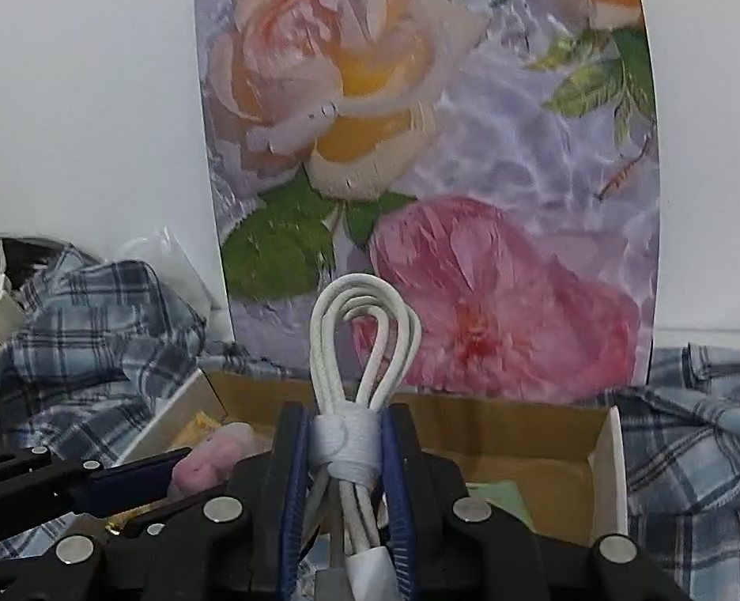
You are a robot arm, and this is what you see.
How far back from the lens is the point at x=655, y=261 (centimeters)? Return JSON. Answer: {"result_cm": 22}
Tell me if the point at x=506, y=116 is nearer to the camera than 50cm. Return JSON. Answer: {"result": true}
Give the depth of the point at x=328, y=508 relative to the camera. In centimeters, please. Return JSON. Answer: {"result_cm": 11}
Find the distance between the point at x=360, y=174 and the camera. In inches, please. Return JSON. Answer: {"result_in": 11}
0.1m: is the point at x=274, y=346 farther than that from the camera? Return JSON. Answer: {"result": true}
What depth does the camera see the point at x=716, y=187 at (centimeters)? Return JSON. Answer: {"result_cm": 25}
